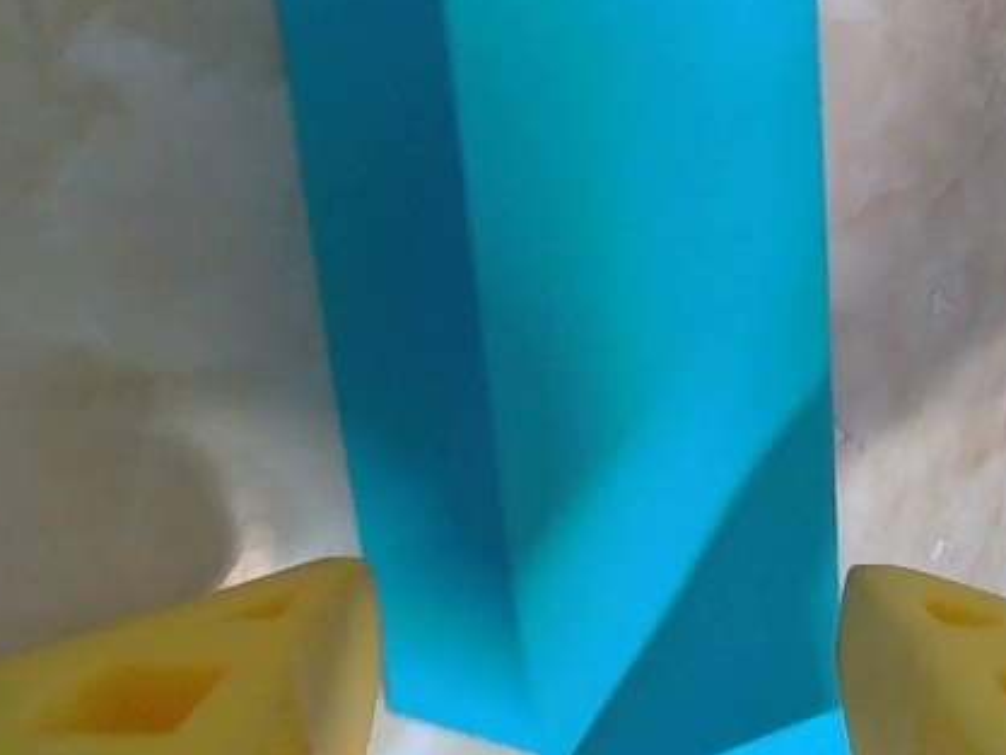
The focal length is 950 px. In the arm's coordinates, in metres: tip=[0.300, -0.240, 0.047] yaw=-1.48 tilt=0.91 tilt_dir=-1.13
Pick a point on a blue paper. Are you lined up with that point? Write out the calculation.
Blue paper: pixel (464, 61)
Going straight down, the gripper lands at: (567, 591)
Offset right in the picture ≈ -0.010 m
Offset up in the picture ≈ 0.053 m
Picture right, in the arm's axes = (cos(yaw), sin(yaw)) = (cos(-1.48), sin(-1.48)) = (0.091, -0.996)
Picture up, in the arm's axes = (-sin(yaw), cos(yaw)) = (0.996, 0.091)
Move = offset right * picture right + offset up * picture up = -0.010 * (0.091, -0.996) + 0.053 * (0.996, 0.091) = (0.052, 0.015) m
New position = tip + move = (0.300, -0.240) + (0.052, 0.015) = (0.352, -0.225) m
Distance to move = sqrt(0.052^2 + 0.015^2) = 0.054 m
Lined up (within 0.02 m)? 0.054 >= 0.02, so no
